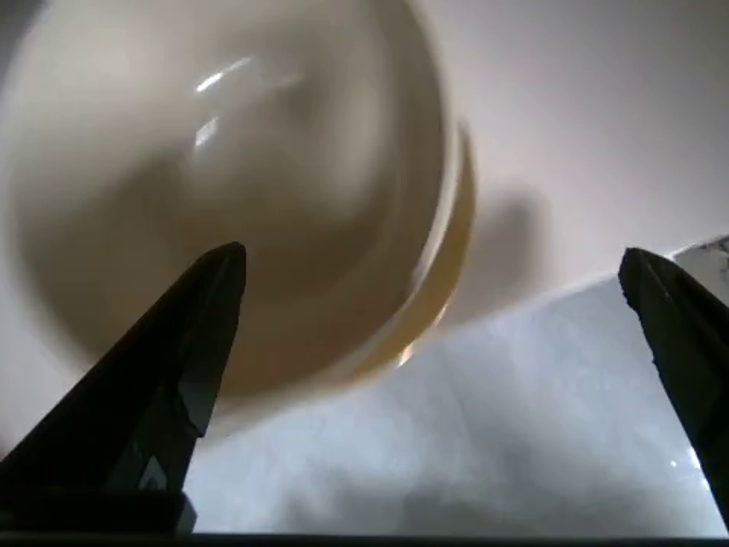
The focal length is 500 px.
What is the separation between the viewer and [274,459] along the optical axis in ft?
2.137

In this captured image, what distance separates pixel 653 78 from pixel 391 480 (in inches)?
21.42

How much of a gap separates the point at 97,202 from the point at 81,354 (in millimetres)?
49

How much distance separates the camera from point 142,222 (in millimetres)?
175

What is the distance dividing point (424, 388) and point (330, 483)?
176 mm

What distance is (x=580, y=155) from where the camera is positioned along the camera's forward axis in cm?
16.9

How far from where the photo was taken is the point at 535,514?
1.775 feet

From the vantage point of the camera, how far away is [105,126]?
0.162 m

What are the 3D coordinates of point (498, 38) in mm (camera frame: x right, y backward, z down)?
(50, -181, -88)

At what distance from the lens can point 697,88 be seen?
0.156 m

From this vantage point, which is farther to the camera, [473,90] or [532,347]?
[532,347]

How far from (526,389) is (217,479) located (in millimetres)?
425

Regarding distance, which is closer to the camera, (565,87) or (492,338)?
(565,87)

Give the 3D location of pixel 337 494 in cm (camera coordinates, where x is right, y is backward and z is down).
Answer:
(-3.2, -62.1, 27.5)

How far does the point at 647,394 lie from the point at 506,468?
17.4 cm

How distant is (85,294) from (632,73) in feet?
0.645

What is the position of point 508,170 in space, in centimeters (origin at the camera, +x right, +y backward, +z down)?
(5.3, -17.9, -3.8)

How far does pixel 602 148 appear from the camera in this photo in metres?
0.167

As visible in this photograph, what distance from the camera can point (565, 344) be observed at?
52.8 centimetres

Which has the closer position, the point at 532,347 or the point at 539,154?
the point at 539,154

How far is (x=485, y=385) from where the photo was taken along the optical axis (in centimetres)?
55.9
